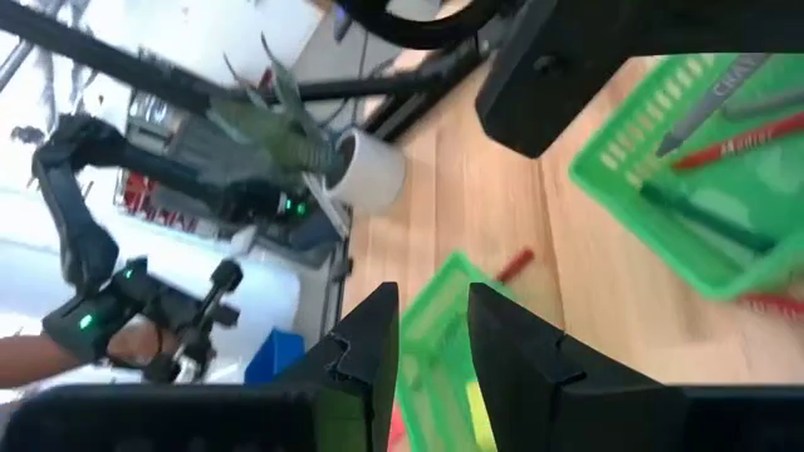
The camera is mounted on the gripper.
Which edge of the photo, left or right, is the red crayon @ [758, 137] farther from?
left

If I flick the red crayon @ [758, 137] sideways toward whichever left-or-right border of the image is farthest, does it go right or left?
left

